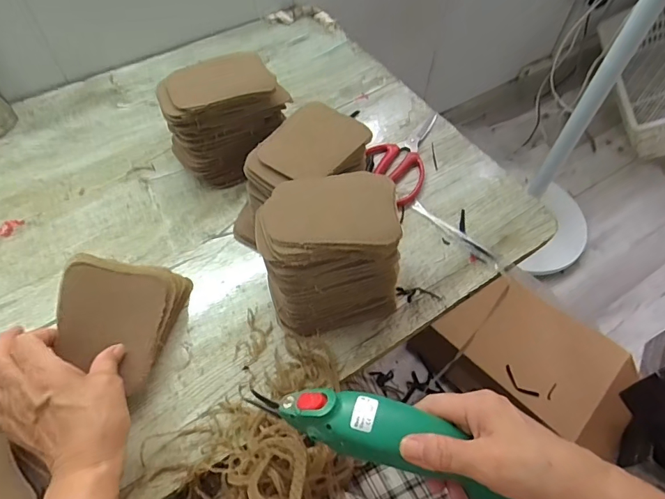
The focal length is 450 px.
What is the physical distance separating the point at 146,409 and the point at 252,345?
11.4 cm

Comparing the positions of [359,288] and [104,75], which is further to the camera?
[104,75]

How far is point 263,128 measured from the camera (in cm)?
56.3

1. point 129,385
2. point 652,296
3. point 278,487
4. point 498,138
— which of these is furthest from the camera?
point 498,138

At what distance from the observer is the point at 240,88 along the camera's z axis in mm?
521

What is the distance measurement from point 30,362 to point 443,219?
446 mm

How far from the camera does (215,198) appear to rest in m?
0.577

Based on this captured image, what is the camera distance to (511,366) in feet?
2.931

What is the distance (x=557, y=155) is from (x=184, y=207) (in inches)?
34.96

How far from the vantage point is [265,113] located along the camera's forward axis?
1.817 ft

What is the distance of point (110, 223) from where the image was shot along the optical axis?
0.551 meters

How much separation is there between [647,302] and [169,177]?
1.164 m

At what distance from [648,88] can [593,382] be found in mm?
1194

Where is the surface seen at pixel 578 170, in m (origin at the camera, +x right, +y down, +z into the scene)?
(0.753, -0.242, 1.379)

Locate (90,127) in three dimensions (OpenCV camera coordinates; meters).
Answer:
(-0.347, -0.174, 0.646)

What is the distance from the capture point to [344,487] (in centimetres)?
41.6

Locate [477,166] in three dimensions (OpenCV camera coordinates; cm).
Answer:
(19.9, -11.3, 61.9)

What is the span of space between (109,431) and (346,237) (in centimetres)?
23.8

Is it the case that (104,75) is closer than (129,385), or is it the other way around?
(129,385)

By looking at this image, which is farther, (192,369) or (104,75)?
(104,75)

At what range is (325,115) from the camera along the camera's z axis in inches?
20.30

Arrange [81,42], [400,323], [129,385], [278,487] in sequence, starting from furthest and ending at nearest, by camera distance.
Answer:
[81,42] > [400,323] > [129,385] > [278,487]

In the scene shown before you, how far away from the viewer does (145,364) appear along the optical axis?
1.391 feet
